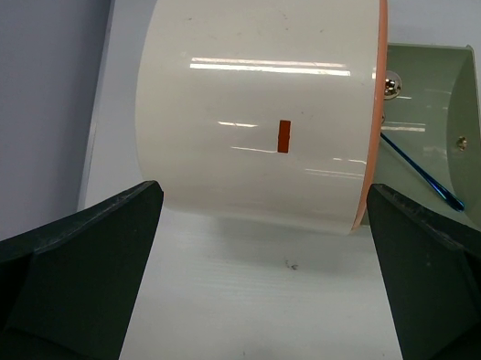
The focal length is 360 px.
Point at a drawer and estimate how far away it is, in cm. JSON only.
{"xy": [468, 107], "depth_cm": 41.5}
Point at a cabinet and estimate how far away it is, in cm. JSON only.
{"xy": [262, 89], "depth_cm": 23.5}
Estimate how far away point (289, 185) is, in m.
0.241
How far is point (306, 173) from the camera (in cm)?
23.8
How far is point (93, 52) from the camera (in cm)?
54.6
